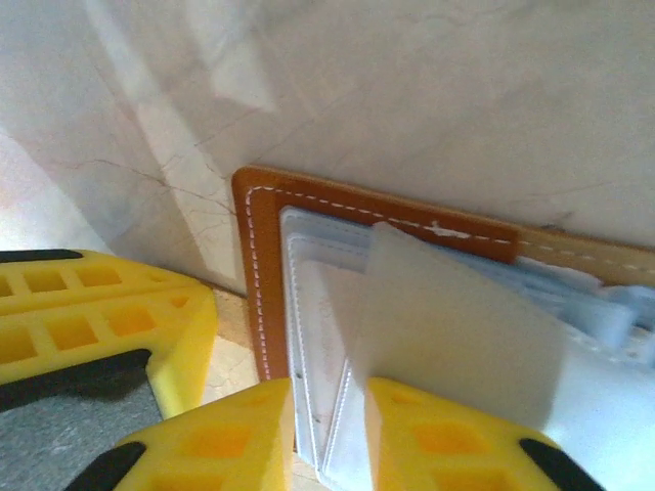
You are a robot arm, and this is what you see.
Camera-to-pale whitish credit card at [461, 327] range?
Options: 7.4 centimetres | 16.0 centimetres | 35.0 centimetres | 3.4 centimetres
7.4 centimetres

What depth does the camera see point [397, 337] at?
Options: 30.9 centimetres | 15.9 centimetres | 8.2 centimetres
8.2 centimetres

Estimate how far the pale whitish credit card at [461, 327] lies from point [560, 316] in the physical scene.
Options: 1.6 centimetres | 3.0 centimetres
1.6 centimetres

Let me check the distance from point [394, 51] to point [397, 337].
Options: 1.3 centimetres | 5.3 centimetres | 2.6 centimetres | 0.7 centimetres
5.3 centimetres

Is the distance from the camera to point [560, 316] greater than the distance to point [69, 30]?
Options: Yes | No
No

